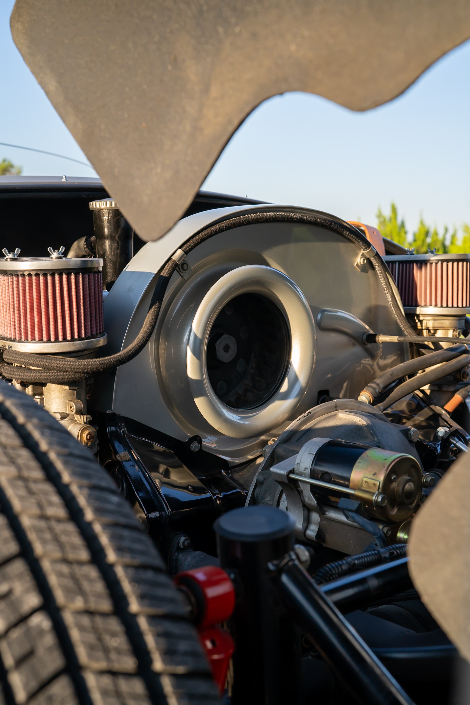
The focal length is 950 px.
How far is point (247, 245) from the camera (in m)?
1.339
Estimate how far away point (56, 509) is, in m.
0.725
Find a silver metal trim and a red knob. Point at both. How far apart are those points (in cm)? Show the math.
Silver metal trim: at (296, 364), depth ≈ 132.1 cm
Red knob: at (209, 594), depth ≈ 73.0 cm
Difference in the image plane ≈ 19.8 cm
Depth difference = 132.1 - 73.0 = 59.1 cm
Distance = sqrt(difference in the image plane^2 + depth difference^2) = sqrt(19.8^2 + 59.1^2) = 62.3 cm
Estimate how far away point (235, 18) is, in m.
0.659
